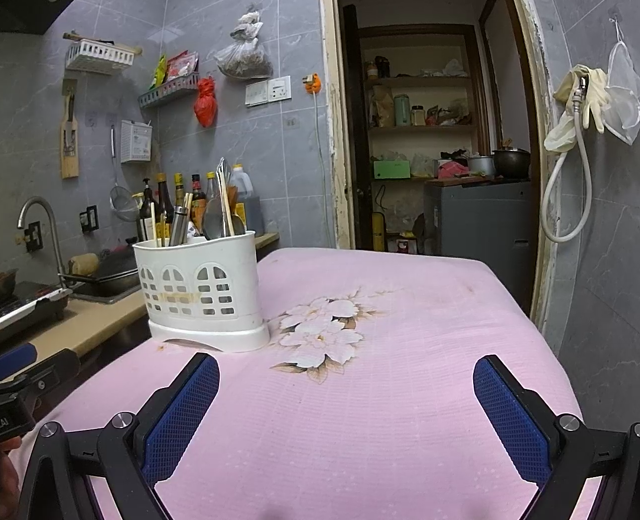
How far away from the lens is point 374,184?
83.32 inches

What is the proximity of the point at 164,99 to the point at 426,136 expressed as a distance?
1.780m

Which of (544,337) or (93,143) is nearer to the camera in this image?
(93,143)

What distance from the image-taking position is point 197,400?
89 millimetres

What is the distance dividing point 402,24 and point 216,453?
8.313ft

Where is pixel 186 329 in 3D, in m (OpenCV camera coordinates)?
(-0.166, 0.085, 0.345)

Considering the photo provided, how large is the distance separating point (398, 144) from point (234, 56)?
155.8cm

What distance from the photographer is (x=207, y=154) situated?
42.20 inches

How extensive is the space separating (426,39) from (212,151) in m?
1.861

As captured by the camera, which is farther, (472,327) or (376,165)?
(376,165)

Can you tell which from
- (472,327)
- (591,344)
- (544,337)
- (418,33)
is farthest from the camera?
(418,33)

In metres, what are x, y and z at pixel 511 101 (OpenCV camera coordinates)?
(1.077, -0.925, 1.334)

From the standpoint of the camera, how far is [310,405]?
236 millimetres

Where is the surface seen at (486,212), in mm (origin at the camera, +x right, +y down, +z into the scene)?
(725, -214, 1192)

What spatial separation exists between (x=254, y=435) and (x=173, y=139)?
1.225 metres

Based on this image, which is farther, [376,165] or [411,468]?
[376,165]

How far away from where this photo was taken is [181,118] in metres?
1.061

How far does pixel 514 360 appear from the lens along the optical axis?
24.3 centimetres

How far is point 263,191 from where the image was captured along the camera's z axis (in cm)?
105.1

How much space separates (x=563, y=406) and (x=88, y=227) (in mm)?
1179

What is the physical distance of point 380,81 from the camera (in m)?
1.949

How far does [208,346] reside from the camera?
1.125 ft

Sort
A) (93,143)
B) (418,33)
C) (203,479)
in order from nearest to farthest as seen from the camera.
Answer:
(203,479) < (93,143) < (418,33)
